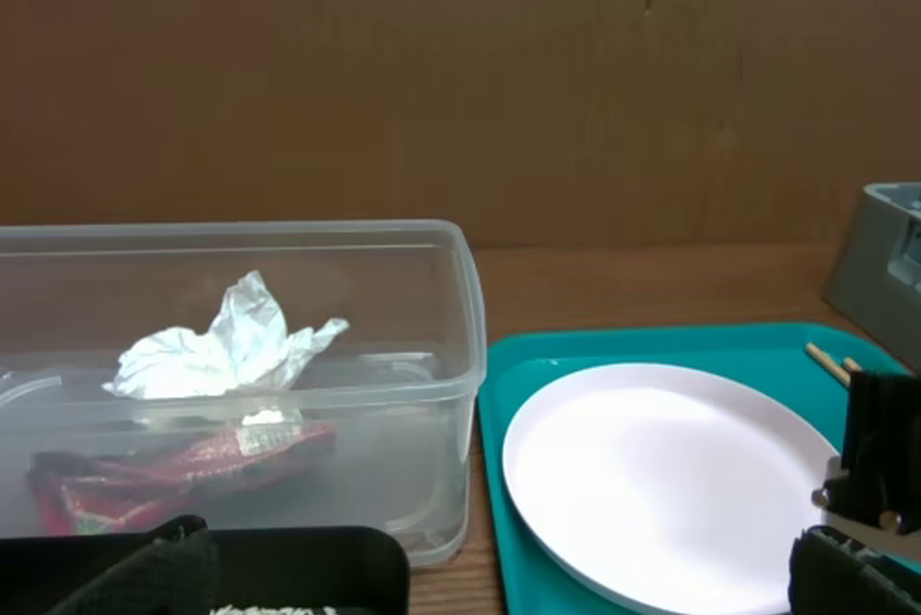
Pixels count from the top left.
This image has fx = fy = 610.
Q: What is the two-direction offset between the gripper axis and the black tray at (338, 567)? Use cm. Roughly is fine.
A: Left: 7 cm / down: 13 cm
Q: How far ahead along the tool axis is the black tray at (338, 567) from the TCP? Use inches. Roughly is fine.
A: Approximately 5 in
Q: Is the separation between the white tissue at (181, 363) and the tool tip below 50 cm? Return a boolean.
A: True
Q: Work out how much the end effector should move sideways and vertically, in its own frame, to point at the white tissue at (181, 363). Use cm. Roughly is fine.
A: Left: 18 cm / down: 9 cm
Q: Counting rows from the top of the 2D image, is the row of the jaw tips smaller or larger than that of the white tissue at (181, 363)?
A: Larger
